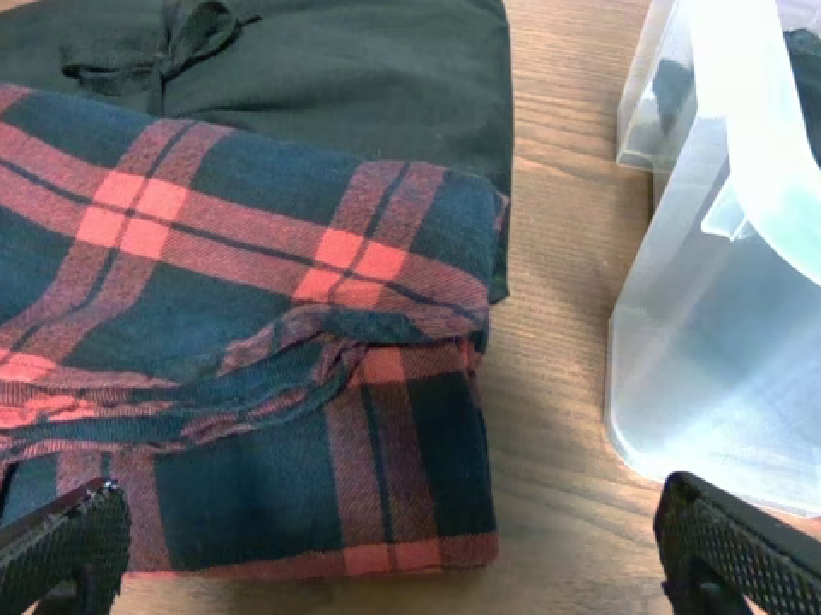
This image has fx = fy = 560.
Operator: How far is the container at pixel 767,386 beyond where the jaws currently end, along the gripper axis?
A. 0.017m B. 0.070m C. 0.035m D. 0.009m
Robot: C
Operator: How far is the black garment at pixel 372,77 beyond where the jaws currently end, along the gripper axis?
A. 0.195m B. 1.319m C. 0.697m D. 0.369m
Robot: A
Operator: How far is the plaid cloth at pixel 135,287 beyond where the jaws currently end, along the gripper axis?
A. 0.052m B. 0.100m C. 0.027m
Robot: B
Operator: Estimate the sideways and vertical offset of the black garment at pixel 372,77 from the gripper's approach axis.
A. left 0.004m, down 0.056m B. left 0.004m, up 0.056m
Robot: B
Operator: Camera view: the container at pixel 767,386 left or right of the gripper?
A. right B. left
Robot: A
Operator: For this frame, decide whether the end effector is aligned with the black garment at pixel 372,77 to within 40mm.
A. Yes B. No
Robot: B
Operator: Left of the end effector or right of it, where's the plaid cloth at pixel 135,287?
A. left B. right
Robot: A
